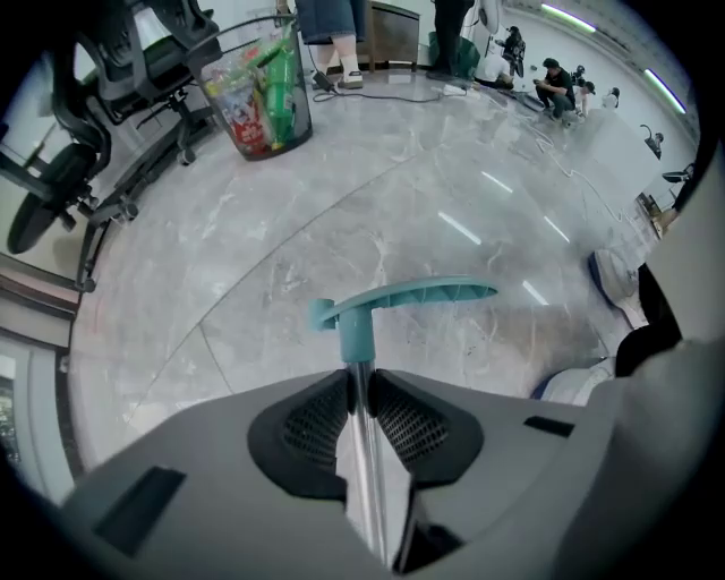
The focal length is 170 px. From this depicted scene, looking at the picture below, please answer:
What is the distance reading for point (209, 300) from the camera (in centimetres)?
19.7

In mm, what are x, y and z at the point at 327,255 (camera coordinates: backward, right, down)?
(-211, -41, -42)

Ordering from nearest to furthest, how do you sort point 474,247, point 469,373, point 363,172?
point 469,373 → point 474,247 → point 363,172

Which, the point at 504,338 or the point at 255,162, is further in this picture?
the point at 255,162

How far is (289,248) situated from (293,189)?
0.422ft

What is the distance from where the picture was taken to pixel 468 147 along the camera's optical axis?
30.4 centimetres

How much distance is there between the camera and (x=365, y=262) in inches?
8.05

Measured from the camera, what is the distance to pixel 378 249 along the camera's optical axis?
209 millimetres

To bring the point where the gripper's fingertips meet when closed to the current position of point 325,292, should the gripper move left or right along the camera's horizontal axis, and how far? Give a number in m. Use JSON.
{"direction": "left", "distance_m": 0.048}

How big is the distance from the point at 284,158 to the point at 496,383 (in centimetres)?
53.8

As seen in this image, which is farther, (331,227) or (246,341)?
(331,227)

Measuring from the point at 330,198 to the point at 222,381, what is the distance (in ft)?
0.962

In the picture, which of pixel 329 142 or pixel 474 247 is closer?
pixel 474 247

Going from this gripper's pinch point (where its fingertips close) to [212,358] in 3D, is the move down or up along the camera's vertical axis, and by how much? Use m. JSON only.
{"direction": "down", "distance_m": 0.035}

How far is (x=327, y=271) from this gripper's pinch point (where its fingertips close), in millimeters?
128

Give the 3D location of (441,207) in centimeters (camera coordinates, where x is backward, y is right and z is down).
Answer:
(-23.1, 12.2, -12.3)

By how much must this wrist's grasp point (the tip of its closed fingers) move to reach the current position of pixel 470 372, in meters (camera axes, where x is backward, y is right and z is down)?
(-0.043, 0.109, 0.035)

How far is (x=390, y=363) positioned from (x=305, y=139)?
0.500 m

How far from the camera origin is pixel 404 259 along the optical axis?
203mm

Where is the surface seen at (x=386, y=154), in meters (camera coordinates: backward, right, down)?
(-0.290, 0.053, -0.270)

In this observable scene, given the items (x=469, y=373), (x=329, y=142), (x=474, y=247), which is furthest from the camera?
(x=329, y=142)

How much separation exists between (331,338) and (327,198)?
8.18 inches

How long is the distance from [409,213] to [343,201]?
0.100m

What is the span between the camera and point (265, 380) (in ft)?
0.529

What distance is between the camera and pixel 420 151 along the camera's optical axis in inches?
11.56

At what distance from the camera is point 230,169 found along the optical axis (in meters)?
0.324

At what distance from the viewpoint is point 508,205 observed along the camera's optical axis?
9.13 inches
